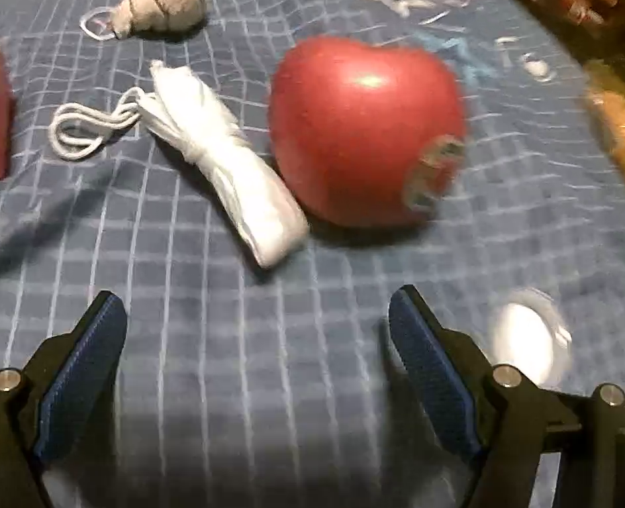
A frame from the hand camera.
Prompt: Estimate the distance from the camera to the point at (376, 297).
A. 96mm B. 321mm C. 144mm D. 215mm
Response: C.

Prompt: Which is more close to camera, the point at (521, 315) or the point at (16, 322)?
A. the point at (521, 315) B. the point at (16, 322)
Response: B.

Prompt: Does the point at (428, 147) sit beyond the 180mm mark from the camera?
A. Yes B. No
Response: B.

Prompt: Where along the depth axis is the point at (138, 383), counting from the camera?
A. 406mm B. 261mm C. 167mm D. 108mm
Response: D.

Prompt: At what distance from the camera does the point at (75, 506) appear?
A. 84mm B. 164mm
Response: A.

Prompt: I'd like to know the distance between the point at (75, 506) and the point at (428, 147).
A. 107mm B. 150mm
Response: B.

